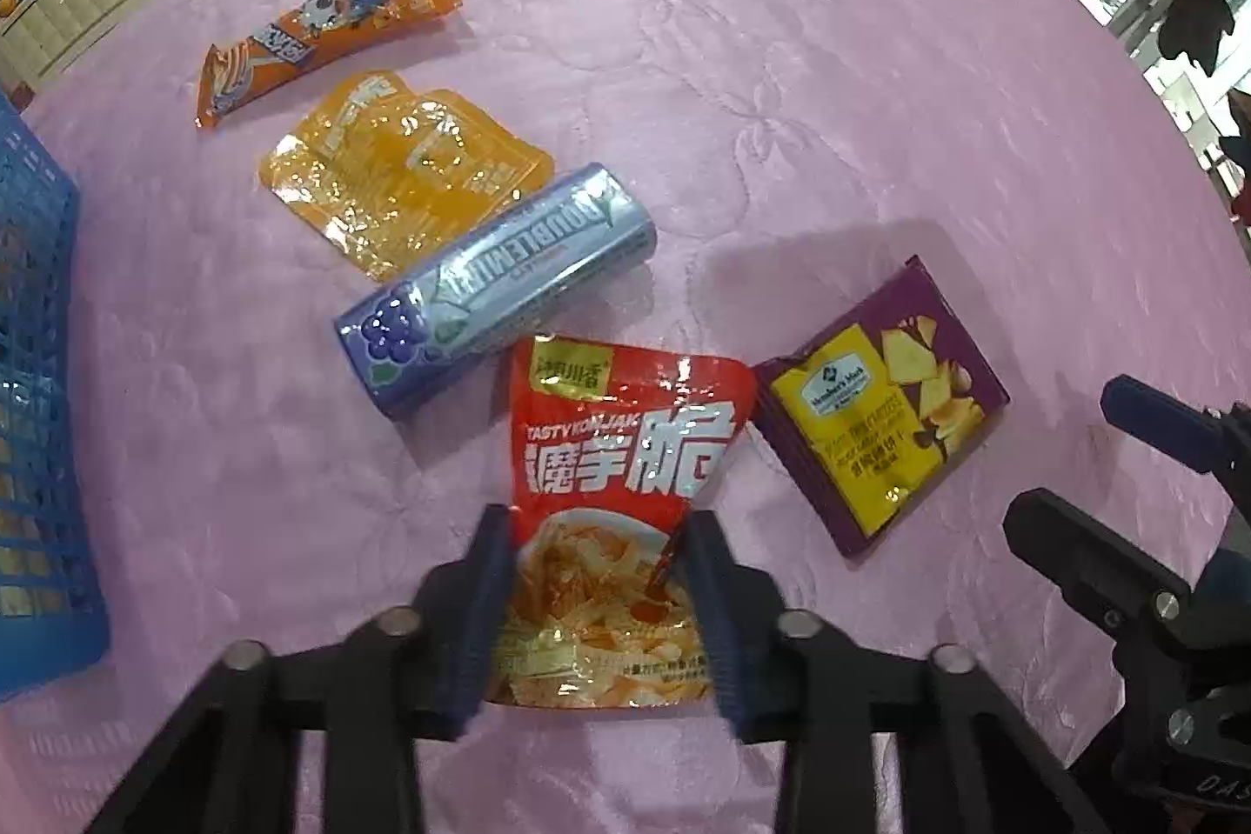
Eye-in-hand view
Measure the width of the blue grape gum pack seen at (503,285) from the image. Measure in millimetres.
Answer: roughly 28 mm
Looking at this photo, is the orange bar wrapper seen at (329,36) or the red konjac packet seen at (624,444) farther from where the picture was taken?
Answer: the orange bar wrapper
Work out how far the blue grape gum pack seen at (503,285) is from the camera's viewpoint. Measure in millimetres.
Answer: roughly 114 mm
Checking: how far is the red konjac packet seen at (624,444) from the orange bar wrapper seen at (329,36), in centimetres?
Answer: roughly 16.5 cm
